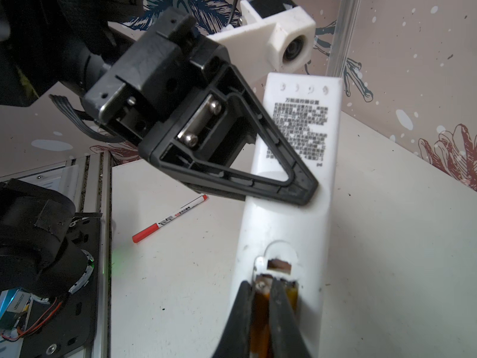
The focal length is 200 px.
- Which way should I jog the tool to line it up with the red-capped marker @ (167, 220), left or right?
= left
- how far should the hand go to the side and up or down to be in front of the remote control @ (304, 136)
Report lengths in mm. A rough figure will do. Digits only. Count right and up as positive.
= (+27, +54)
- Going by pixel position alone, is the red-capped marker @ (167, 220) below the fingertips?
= no
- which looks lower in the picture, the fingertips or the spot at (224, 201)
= the fingertips
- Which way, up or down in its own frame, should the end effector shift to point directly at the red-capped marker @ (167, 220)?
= down
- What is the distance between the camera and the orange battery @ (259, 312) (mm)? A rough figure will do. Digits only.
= 90
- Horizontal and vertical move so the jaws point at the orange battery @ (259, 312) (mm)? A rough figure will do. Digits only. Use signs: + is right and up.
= (+0, -4)
